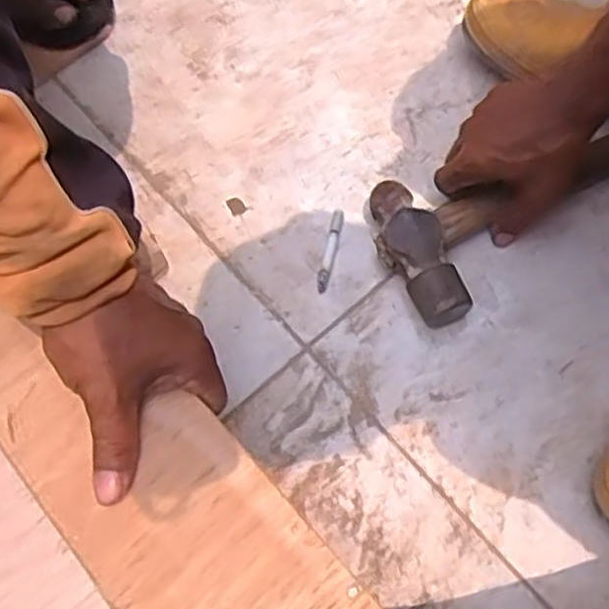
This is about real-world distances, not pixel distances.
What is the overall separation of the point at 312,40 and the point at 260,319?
0.278 meters

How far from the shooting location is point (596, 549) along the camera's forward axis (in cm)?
47.4

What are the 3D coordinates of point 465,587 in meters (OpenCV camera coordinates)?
(0.104, 0.179, 0.473)

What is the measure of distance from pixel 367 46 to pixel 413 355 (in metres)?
0.297

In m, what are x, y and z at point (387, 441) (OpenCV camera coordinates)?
(0.059, 0.094, 0.512)

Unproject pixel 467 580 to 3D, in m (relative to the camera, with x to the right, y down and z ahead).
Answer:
(0.105, 0.175, 0.475)

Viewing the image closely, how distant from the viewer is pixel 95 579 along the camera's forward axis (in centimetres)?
37.9

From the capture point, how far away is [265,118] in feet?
2.050

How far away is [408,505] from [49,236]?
0.295m

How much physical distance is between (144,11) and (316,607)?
0.562m

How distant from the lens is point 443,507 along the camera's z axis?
1.616 ft

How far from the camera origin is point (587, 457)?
49.5 centimetres

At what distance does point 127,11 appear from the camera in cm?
68.8

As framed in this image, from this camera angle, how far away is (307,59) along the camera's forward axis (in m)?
0.643

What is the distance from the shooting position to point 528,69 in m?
0.560

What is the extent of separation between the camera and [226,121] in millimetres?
624
